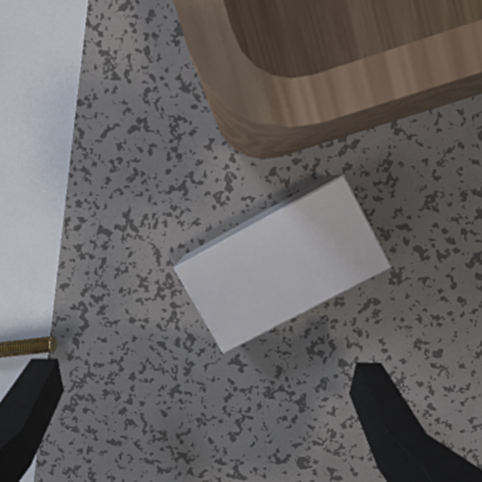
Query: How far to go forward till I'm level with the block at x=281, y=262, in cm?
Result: Roughly 2 cm
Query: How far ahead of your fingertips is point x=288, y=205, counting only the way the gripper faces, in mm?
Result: Roughly 26 mm
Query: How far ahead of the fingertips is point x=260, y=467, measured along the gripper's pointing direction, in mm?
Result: Roughly 15 mm
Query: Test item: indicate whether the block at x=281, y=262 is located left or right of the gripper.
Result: Right
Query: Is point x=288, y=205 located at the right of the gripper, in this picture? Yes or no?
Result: Yes
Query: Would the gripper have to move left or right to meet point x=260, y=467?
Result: Right
